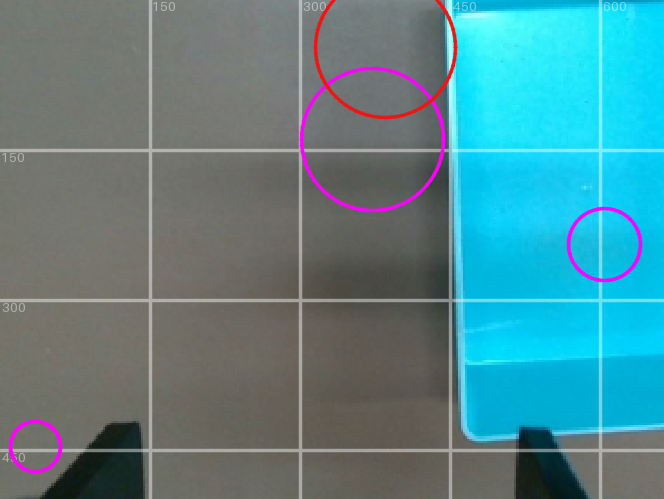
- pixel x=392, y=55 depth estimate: 487 mm.
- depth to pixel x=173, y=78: 503 mm.
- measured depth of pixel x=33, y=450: 600 mm.
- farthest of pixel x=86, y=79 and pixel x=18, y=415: Pixel x=18, y=415.
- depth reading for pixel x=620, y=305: 528 mm.
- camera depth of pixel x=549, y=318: 535 mm.
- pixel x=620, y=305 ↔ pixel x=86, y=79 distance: 475 mm.
